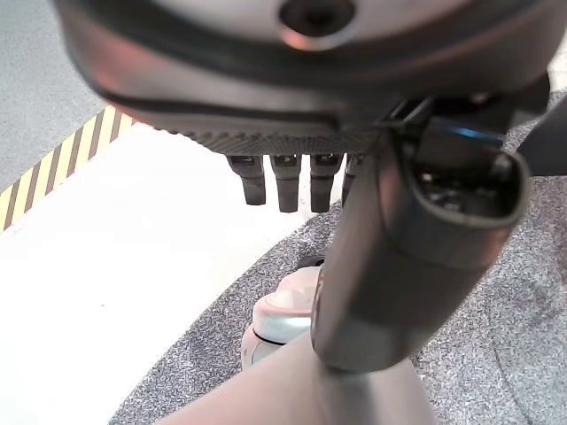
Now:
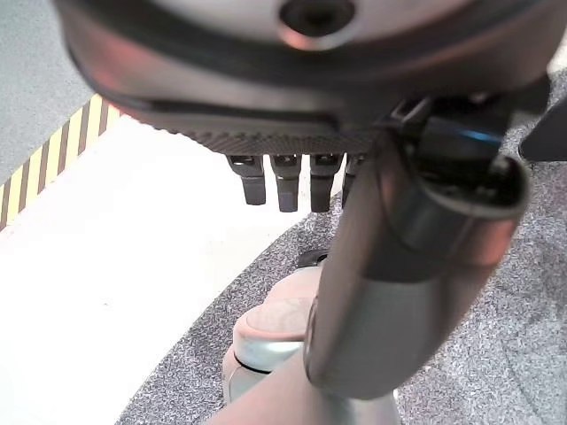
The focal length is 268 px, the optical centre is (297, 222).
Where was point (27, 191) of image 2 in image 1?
[35, 192]
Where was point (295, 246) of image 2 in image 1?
[294, 252]
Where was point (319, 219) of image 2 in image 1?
[317, 226]
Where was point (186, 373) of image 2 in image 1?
[179, 377]
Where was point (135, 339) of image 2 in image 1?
[130, 341]
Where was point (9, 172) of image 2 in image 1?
[19, 173]
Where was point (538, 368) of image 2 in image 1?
[531, 379]
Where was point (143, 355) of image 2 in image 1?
[137, 358]
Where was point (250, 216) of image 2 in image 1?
[251, 221]
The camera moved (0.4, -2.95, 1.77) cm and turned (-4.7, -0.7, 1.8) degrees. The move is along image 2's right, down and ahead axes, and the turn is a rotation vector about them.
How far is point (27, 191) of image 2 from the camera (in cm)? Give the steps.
Match in image 1: (35, 192)
Lens distortion: small
Without the rotation = (35, 192) rotated by (4.7, 0.7, -1.8) degrees = (37, 178)
Disparity in y = 178 − 191 = -13 px
Pixels from centre = 178 − 222 = -44 px
Depth = (focal length × move down − pixels from centre × move ahead) / disparity = (268 × (-2.95) − (-44) × 1.77) / (-13) = (-790.6 − (-77.88)) / (-13) = -712.72 / (-13) = 54.8 cm
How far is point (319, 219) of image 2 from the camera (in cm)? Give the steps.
Match in image 1: (317, 226)
Lens distortion: small
Without the rotation = (317, 226) rotated by (4.7, 0.7, -1.8) degrees = (320, 203)
Disparity in y = 203 − 219 = -16 px
Pixels from centre = 203 − 222 = -19 px
Depth = (focal length × move down − pixels from centre × move ahead) / disparity = (268 × (-2.95) − (-19) × 1.77) / (-16) = (-790.6 − (-33.63)) / (-16) = -756.97 / (-16) = 47.3 cm
